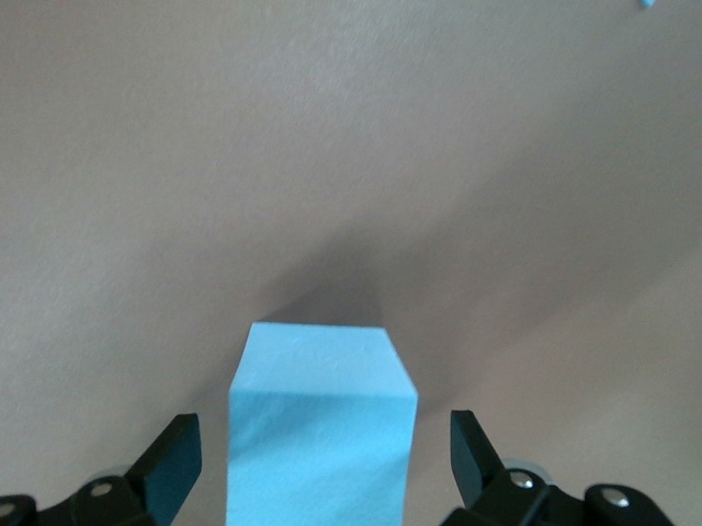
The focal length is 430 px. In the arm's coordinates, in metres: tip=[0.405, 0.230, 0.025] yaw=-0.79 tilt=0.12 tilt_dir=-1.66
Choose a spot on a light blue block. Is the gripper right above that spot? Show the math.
Light blue block: at (321, 423)
Going straight down, the gripper lands at: (325, 419)
Gap right in the image ≈ -0.001 m
Gap up in the image ≈ 0.016 m
Image right, in the arm's axes = (cos(yaw), sin(yaw)) = (cos(-0.79), sin(-0.79)) = (0.704, -0.710)
Image up, in the arm's axes = (-sin(yaw), cos(yaw)) = (0.710, 0.704)
Move = gap right × image right + gap up × image up = -0.001 × (0.704, -0.710) + 0.016 × (0.710, 0.704) = (0.011, 0.012) m
Goal = tip + move = (0.405, 0.230) + (0.011, 0.012) = (0.416, 0.242) m
Length of the move = √(0.011² + 0.012²) = 0.016 m
Lined up (within 0.02 m)? 0.016 < 0.02, so yes
